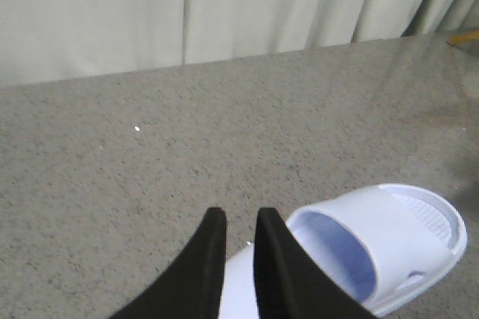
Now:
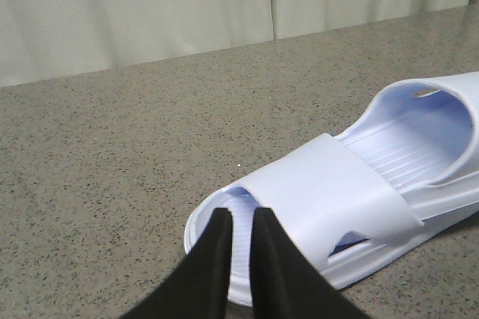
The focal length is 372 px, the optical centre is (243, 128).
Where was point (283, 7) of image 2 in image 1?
[195, 36]
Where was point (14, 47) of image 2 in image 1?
out of view
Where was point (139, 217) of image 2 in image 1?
out of view
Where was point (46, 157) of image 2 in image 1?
out of view
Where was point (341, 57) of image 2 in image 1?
[249, 101]
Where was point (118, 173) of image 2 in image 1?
[26, 272]
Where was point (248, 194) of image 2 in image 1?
hidden
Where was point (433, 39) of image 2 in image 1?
[324, 86]
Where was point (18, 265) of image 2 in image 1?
out of view
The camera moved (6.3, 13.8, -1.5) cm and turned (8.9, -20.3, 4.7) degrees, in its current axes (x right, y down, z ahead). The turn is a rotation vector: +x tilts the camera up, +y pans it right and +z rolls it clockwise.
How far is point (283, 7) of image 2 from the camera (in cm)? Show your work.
Match in image 1: (195, 36)
Lens distortion: small
Without the rotation = (195, 36) rotated by (-8.9, 20.3, -4.7) degrees = (323, 94)
Shift in y = 94 - 7 = 87 px
Pixels from centre = 94 - 128 = -34 px
Depth = (focal length * move down - pixels from centre * move ahead) / shift = (372 * 13.8 - (-34) * (-1.5)) / 87 = (5133.6 - 51) / 87 = 5082.6 / 87 = 58.4 cm
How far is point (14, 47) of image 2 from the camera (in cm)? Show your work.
Match in image 1: out of view, so can't triangulate
Estimated depth ≈ 50.0 cm
